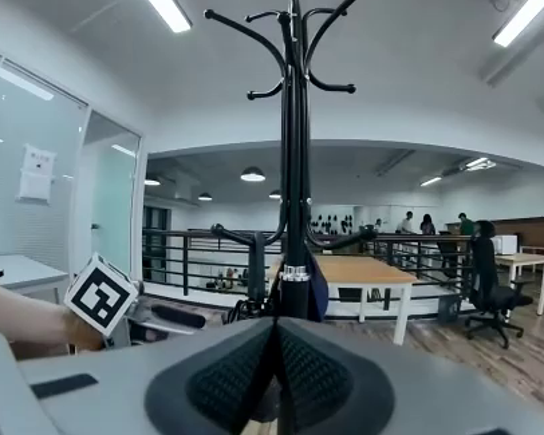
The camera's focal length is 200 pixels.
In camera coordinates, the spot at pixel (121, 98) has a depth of 2.165 metres.
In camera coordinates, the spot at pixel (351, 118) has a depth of 2.250 metres.
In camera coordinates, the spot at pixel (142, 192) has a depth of 2.633 metres.
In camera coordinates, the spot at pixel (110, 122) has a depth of 2.118 metres.
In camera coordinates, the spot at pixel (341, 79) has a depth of 2.226 metres.
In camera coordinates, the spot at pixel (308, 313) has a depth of 0.339 metres.
